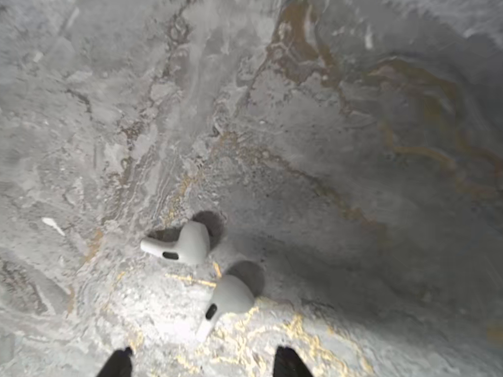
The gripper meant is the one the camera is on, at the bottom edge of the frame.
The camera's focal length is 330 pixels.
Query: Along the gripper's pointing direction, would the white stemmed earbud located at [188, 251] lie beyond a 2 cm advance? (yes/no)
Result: yes
